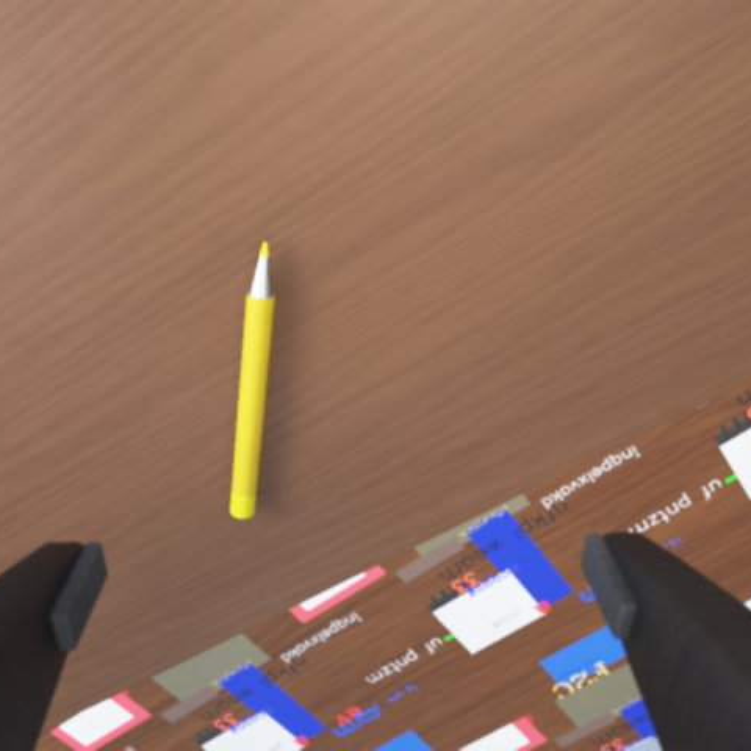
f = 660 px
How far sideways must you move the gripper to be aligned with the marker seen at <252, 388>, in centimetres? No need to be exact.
left: 4 centimetres
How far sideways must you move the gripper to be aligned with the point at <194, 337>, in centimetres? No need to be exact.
left: 6 centimetres
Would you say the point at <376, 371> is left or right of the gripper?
right
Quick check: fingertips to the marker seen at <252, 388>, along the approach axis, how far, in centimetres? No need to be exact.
16 centimetres
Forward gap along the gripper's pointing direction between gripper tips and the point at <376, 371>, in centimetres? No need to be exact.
18 centimetres
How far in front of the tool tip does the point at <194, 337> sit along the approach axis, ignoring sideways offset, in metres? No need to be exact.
0.17 metres
